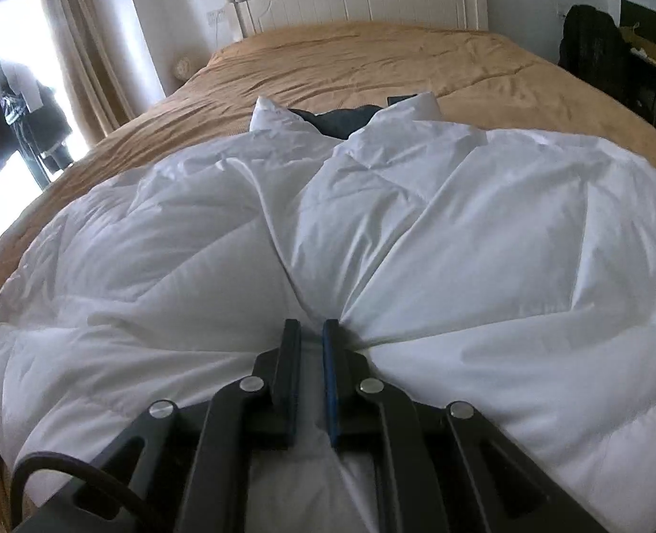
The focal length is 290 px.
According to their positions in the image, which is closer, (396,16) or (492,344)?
(492,344)

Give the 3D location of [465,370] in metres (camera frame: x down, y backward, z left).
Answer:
(0.036, -0.090, -0.049)

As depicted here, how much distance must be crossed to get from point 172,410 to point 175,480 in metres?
0.020

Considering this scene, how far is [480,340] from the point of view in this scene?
0.307 feet

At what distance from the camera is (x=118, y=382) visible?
3.60 inches

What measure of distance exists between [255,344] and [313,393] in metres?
0.035

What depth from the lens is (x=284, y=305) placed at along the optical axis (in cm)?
12.6

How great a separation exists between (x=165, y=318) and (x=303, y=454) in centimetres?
8.2

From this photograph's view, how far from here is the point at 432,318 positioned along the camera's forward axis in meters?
0.105

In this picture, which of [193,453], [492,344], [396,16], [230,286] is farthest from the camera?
[396,16]

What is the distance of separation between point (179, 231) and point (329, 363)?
111 millimetres

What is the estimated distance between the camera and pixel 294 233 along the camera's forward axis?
0.464 feet

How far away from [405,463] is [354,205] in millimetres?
117

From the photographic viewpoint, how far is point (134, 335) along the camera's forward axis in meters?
0.108

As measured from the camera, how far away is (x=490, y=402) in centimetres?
8.0

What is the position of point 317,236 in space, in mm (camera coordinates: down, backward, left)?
(-14, -136, 5)

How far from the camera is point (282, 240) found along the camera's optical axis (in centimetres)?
14.0

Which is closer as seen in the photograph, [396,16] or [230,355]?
[230,355]

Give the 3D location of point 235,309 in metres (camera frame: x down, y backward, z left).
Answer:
(0.019, -0.122, 0.040)

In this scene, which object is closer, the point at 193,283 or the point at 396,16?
the point at 193,283

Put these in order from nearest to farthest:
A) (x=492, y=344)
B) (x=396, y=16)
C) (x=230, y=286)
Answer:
(x=492, y=344)
(x=230, y=286)
(x=396, y=16)

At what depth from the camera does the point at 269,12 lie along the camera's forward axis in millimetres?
1116

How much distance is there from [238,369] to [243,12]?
1.836 metres
